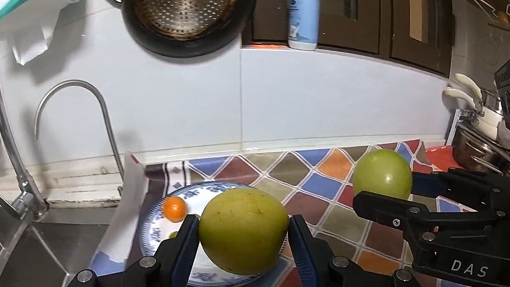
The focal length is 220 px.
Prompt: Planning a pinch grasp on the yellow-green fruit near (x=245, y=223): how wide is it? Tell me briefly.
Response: Measured across, the yellow-green fruit near (x=245, y=223) comes to 41 millimetres.

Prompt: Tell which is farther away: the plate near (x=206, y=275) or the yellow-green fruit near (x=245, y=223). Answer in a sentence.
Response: Of the plate near (x=206, y=275) and the yellow-green fruit near (x=245, y=223), the one with the larger depth is the plate.

